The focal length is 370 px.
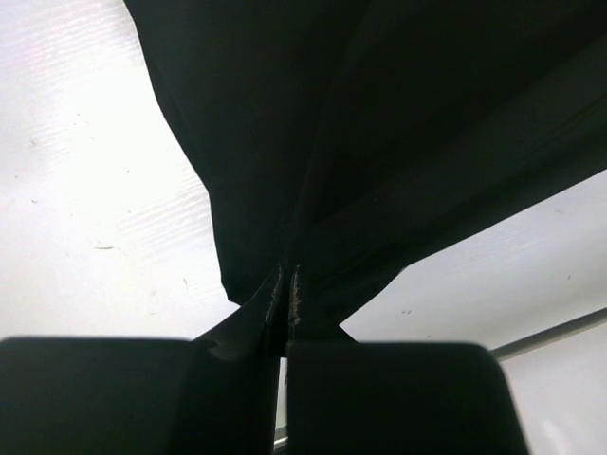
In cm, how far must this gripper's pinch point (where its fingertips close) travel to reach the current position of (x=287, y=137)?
14.2

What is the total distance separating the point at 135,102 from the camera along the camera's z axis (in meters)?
0.256

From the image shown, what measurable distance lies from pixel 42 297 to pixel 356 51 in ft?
1.012

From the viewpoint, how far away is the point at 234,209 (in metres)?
0.282

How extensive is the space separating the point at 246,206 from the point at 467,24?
7.67 inches

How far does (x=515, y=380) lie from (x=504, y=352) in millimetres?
39

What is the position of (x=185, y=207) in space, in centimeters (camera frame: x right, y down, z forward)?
(-9.1, -1.8, 28.7)

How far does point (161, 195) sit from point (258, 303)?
206 millimetres

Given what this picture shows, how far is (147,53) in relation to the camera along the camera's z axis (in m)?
0.246

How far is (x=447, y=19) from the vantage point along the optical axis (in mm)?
242

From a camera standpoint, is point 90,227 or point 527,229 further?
point 527,229

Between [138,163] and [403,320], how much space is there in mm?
264

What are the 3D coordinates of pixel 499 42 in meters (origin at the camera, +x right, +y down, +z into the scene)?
(0.132, -0.127, 0.248)

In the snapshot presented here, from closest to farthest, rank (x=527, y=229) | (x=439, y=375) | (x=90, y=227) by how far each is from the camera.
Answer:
(x=439, y=375) < (x=90, y=227) < (x=527, y=229)

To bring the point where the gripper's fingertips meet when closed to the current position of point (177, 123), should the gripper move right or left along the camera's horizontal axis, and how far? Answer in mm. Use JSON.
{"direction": "left", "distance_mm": 83}

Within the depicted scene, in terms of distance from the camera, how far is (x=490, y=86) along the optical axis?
254mm

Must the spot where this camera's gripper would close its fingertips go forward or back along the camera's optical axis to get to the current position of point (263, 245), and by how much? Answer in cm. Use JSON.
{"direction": "forward", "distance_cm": 13.6}

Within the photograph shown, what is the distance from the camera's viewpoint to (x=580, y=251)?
340 millimetres

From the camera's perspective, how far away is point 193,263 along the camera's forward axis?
0.998ft

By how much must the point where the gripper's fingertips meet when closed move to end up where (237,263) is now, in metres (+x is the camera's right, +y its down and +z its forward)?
(-0.047, 0.010, 0.149)

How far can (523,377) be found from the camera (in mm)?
379

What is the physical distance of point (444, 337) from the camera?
361mm

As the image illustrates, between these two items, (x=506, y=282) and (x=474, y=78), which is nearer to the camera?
(x=474, y=78)

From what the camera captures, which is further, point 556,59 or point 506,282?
point 506,282

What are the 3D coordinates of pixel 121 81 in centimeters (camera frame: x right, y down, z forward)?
(-12.3, -10.1, 25.0)

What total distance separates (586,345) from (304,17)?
406 millimetres

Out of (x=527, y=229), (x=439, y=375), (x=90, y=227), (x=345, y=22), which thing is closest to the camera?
(x=439, y=375)
